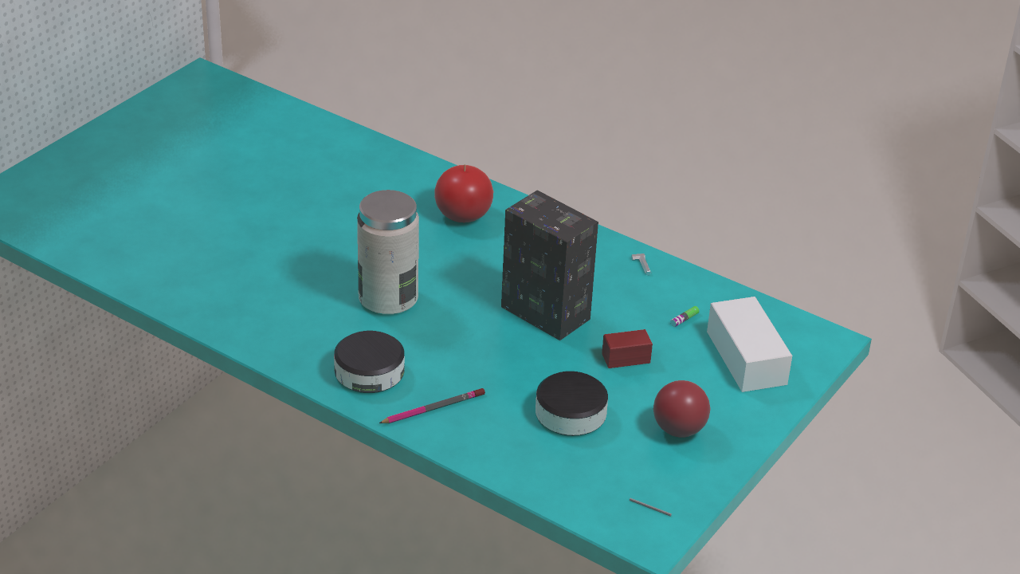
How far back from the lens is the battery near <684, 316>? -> 2.31 m
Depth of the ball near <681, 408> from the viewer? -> 2.09 m
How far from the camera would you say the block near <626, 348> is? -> 2.22 m
